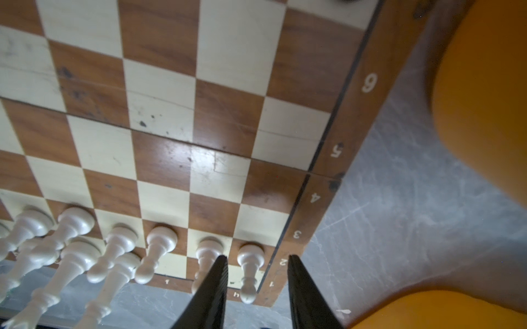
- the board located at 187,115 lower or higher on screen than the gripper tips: Higher.
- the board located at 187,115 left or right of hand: Left.
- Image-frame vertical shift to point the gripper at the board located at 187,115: Up.
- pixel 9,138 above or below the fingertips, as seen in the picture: Above.
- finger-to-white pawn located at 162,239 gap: 5.2cm.
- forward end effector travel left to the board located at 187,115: 1.1cm.
